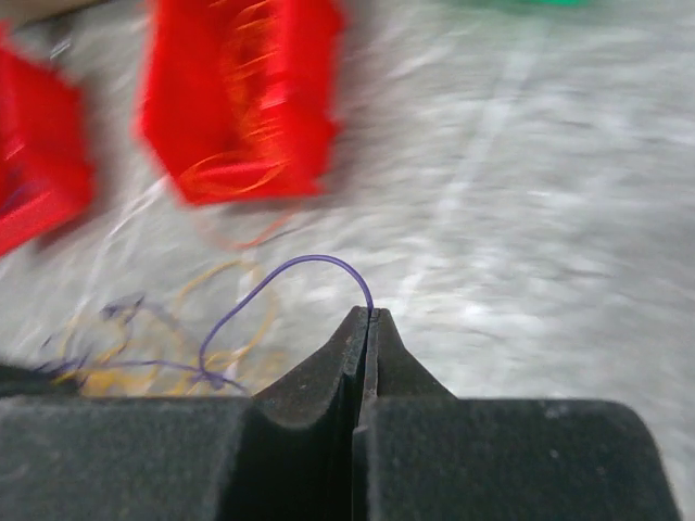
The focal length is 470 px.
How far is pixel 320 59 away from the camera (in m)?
0.34

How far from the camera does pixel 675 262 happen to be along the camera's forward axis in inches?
9.41

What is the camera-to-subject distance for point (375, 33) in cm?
35.6

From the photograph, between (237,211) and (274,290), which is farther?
(237,211)

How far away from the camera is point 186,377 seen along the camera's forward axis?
37.9cm

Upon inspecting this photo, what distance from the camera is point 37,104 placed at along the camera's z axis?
0.44 m

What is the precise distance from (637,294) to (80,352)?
1.465ft

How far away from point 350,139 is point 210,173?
0.10 metres

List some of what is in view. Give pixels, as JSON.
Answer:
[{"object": "purple cable", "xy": [315, 258]}]

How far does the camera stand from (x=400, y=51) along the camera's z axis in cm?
34.3

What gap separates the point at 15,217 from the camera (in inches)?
17.28

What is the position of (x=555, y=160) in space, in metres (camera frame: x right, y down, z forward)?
(0.127, -0.062, 0.278)

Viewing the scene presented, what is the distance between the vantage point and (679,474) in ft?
0.73

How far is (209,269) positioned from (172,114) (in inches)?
4.73

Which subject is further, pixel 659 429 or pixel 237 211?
pixel 237 211

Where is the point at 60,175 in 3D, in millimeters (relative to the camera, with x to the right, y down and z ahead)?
(-249, -74, 430)

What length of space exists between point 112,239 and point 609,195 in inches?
16.20

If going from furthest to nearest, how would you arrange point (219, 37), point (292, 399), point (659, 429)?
point (219, 37), point (659, 429), point (292, 399)
